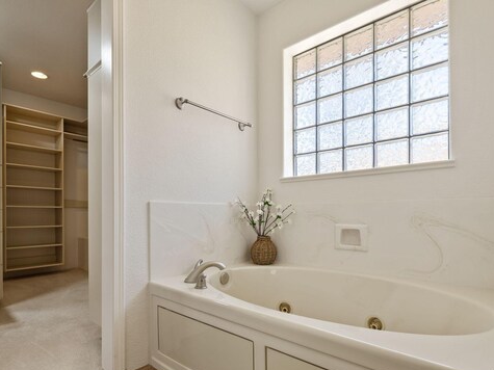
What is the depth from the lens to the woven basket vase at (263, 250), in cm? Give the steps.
Opposite edges: (263, 235), (263, 265)
Real size across the view ≈ 22.6 cm
Size in the image = 265 − 235 = 30 px
Focal length ≈ 270 px
Distance from the camera = focal length × real size ÷ size in the image = 270 × 22.6 ÷ 30 = 203.4 cm
